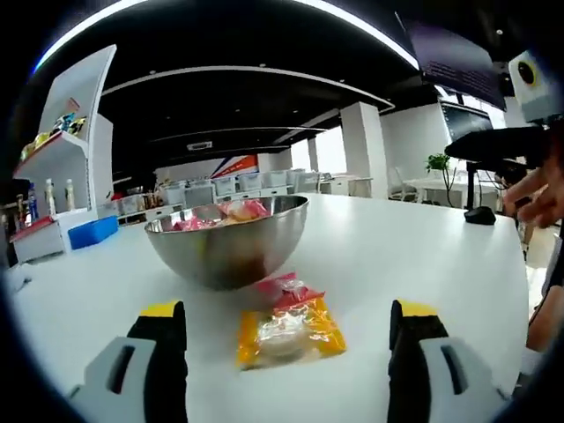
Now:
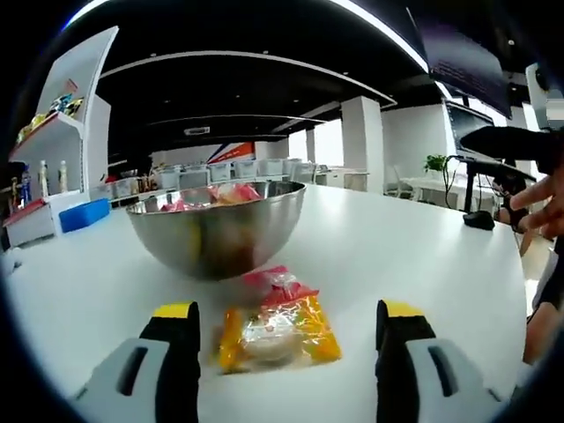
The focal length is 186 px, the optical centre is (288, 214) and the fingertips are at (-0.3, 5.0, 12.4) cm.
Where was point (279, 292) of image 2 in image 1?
[289, 296]
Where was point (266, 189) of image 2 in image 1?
[272, 204]
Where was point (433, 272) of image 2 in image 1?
[435, 270]
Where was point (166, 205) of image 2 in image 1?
[180, 222]
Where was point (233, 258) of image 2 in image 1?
[244, 270]
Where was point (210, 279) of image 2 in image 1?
[224, 289]
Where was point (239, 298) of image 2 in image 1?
[252, 303]
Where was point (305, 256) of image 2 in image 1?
[310, 262]
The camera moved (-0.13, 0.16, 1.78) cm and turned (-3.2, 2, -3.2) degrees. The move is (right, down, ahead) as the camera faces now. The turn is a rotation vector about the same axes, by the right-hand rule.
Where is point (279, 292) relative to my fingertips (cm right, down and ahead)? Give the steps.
In image 1: (289, 296)
Lens distortion: small
Without the rotation = (289, 296) rotated by (3.2, -2, 3.2) degrees = (278, 284)
Shift in y = 284 − 292 = -8 px, too small to triangulate
Estimated depth ≈ 13.3 cm
Right of the camera ≈ -0.7 cm
Down from the camera ≈ 5.9 cm
Offset = (right, down, depth) − fingertips = (-0.7, 5.9, 13.3) − (-0.3, 5.0, 12.4) = (-0.4, 0.9, 0.9) cm
Would closing now pinch that exact spot? maybe
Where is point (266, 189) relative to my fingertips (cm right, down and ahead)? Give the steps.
In image 1: (272, 204)
Lens distortion: small
Without the rotation = (272, 204) rotated by (3.2, -2, 3.2) degrees = (266, 192)
Shift in y = 192 − 189 = 3 px, too small to triangulate
Estimated depth ≈ 26.6 cm
Right of the camera = (x − centre x) × depth / focal length = (266 − 288) × 26.6 / 186 = -3.1 cm
Down from the camera = (y − centre y) × depth / focal length = (189 − 214) × 26.6 / 186 = -3.6 cm
Offset = (right, down, depth) − fingertips = (-3.1, -3.6, 26.6) − (-0.3, 5.0, 12.4) = (-2.8, -8.6, 14.2) cm
Would closing now pinch that exact spot? no
